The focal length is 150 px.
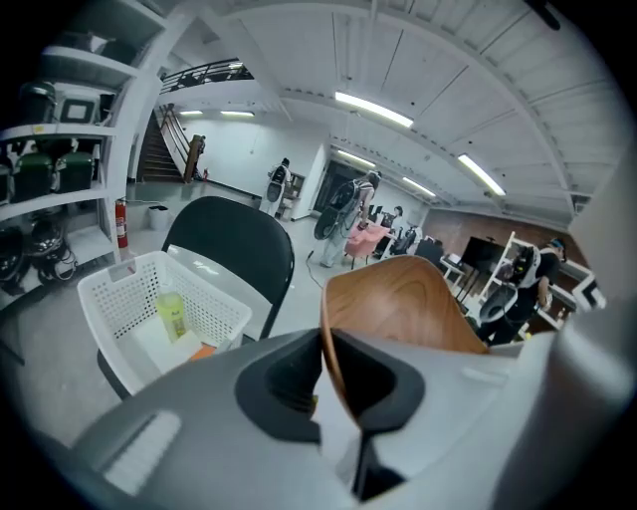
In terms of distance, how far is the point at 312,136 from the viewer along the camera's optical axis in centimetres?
344.3

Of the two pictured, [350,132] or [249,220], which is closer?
[249,220]

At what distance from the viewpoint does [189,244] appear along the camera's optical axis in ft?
1.210

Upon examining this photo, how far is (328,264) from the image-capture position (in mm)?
2174

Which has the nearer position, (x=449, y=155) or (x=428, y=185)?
(x=449, y=155)

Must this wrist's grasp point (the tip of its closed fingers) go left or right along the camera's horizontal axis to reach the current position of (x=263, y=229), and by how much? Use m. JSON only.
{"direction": "left", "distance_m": 0.166}

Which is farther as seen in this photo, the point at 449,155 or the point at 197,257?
the point at 449,155

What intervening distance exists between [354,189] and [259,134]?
12.649 feet

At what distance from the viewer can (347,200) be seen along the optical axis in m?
1.789

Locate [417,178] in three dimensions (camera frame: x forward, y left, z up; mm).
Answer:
(4083, -3028, 2471)

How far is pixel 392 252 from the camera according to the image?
372.5 centimetres

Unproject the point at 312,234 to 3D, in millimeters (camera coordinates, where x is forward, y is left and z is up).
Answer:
(3612, 283, 500)

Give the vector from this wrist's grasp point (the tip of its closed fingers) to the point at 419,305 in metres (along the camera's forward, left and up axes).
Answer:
(0.081, -0.131, -0.020)

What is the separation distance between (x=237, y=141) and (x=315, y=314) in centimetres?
514.9

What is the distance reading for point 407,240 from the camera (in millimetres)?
3378

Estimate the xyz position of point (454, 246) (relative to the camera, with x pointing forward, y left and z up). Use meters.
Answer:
(3.828, -4.092, 0.270)

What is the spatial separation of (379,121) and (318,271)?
295.0 centimetres

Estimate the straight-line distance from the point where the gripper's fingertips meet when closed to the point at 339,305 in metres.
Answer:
0.036

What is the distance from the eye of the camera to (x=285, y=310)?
1.147m

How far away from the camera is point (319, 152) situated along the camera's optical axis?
3784 mm

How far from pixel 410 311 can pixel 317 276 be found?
170.4cm

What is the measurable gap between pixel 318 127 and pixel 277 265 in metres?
4.612

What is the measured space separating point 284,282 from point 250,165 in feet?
15.653

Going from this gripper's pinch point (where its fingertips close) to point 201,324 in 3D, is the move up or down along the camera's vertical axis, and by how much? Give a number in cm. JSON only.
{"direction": "down", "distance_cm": 14.3}

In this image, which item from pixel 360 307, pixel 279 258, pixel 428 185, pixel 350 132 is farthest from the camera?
pixel 428 185

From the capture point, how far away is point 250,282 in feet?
1.182

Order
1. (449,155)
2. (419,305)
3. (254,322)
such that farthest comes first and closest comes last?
(449,155) → (254,322) → (419,305)
